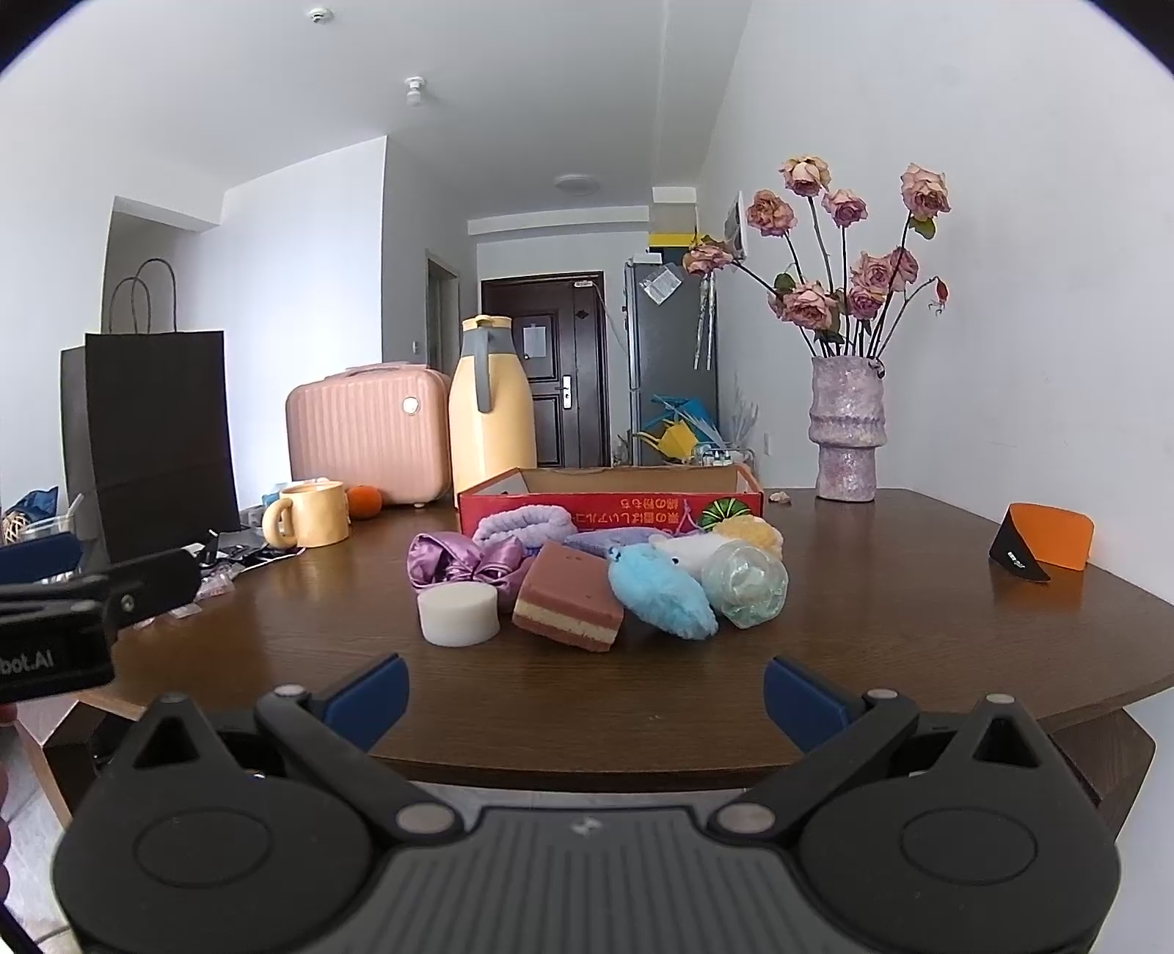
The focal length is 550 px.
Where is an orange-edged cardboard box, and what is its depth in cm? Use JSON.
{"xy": [666, 498], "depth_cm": 55.6}
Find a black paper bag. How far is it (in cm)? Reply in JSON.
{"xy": [144, 409], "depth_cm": 52.9}
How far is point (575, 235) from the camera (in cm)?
468.3
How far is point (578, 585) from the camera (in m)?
0.38
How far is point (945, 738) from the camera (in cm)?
7.9
